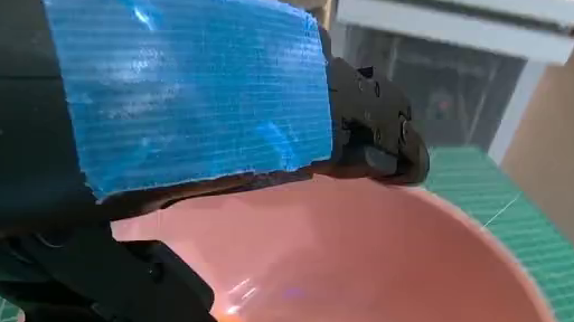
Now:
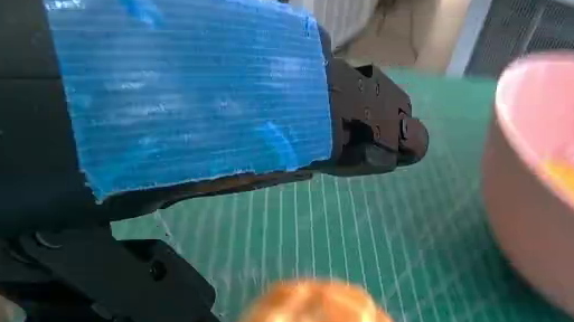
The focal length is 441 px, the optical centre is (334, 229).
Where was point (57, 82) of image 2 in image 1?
on the gripper
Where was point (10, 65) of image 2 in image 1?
on the gripper
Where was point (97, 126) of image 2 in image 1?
on the gripper
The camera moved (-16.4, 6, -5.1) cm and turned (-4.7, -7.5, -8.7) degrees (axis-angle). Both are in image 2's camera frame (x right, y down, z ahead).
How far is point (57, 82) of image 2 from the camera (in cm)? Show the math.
Match in image 1: it moves with the camera, so can't triangulate
Estimated depth ≈ 5.1 cm
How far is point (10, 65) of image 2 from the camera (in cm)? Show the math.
Match in image 1: it moves with the camera, so can't triangulate
Estimated depth ≈ 4.9 cm
